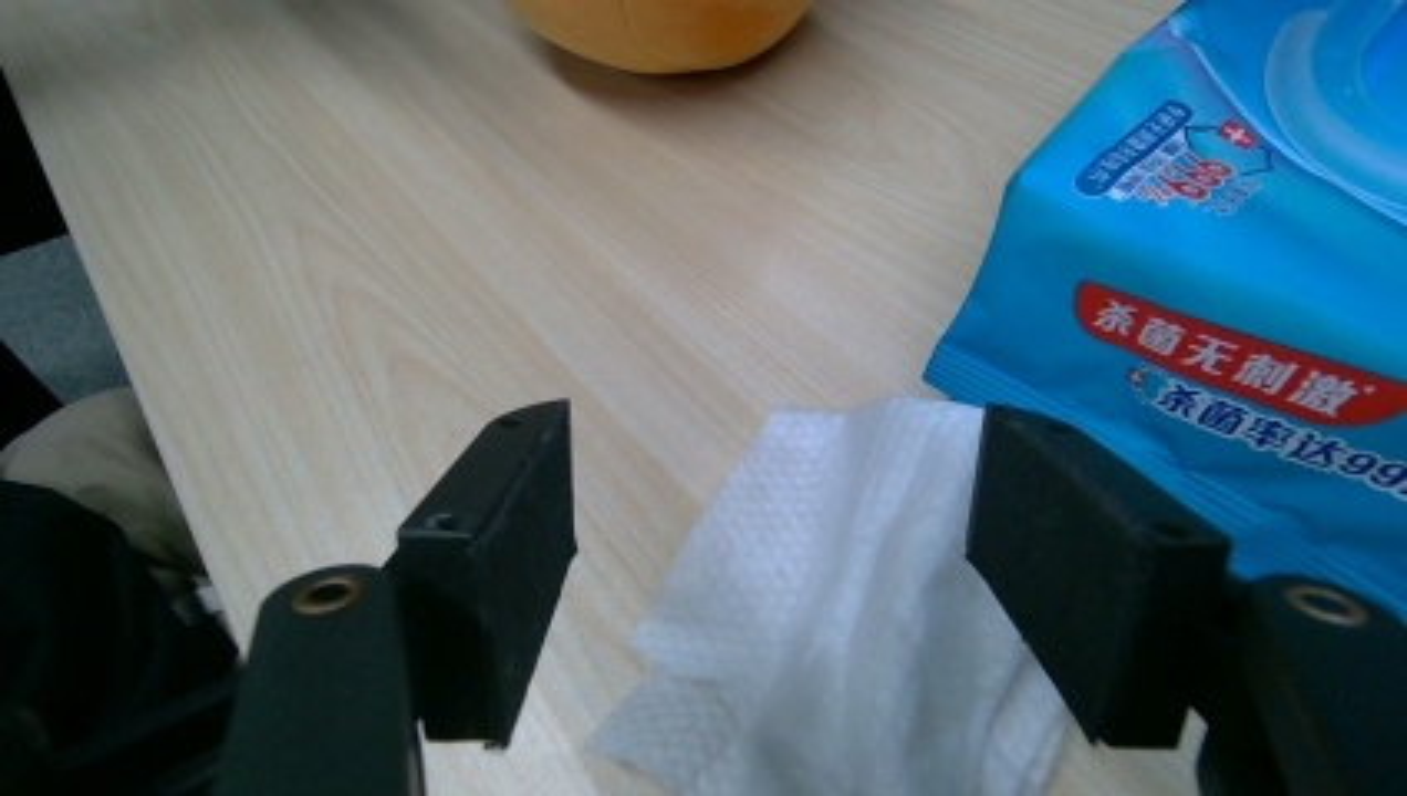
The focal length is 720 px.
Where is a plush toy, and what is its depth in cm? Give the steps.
Position in the image: (658, 38)
Edges: (542, 36), (784, 36)
Size in pixels = 784 − 542 = 242 px
Physical size ≈ 8.4 cm
Distance = focal length × physical size ÷ size in pixels = 720 × 8.4 ÷ 242 = 25.0 cm
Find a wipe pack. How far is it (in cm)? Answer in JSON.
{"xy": [1186, 313], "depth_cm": 12.0}
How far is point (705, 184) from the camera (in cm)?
24.0
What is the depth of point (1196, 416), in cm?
12.6
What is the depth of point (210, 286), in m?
0.25
